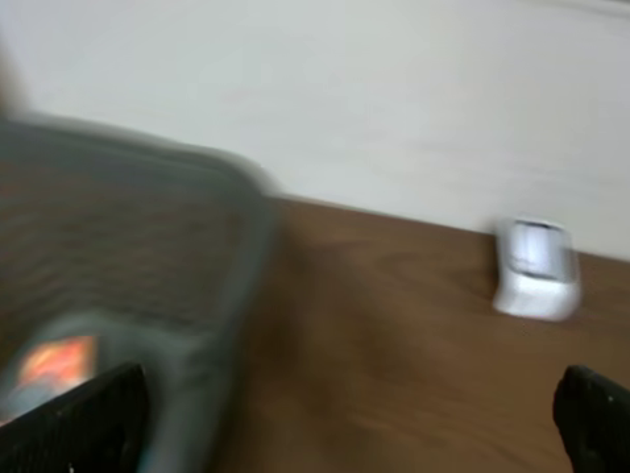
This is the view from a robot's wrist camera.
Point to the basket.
(96, 223)
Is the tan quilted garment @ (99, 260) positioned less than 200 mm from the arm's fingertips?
Not in this picture
